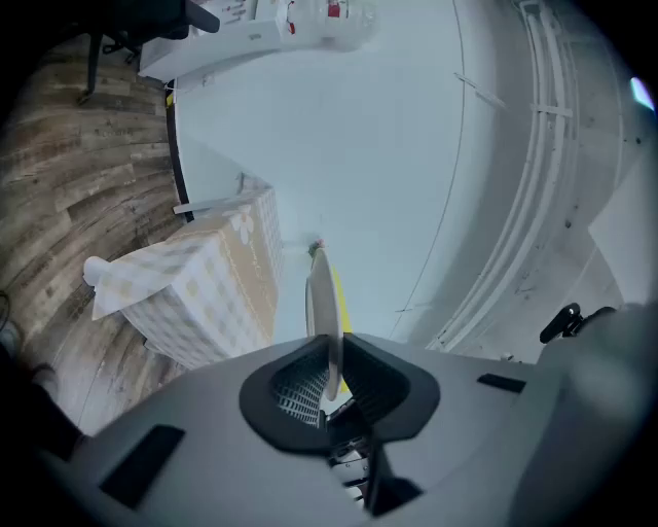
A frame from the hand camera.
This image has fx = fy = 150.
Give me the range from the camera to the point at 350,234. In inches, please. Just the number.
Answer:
47.3
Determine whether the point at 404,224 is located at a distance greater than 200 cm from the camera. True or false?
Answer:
False.
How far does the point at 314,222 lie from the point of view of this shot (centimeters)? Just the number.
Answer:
112.4
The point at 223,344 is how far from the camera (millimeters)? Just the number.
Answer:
322
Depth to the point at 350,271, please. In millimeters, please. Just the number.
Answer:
1402
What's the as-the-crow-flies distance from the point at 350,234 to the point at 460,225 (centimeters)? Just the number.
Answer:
115.0
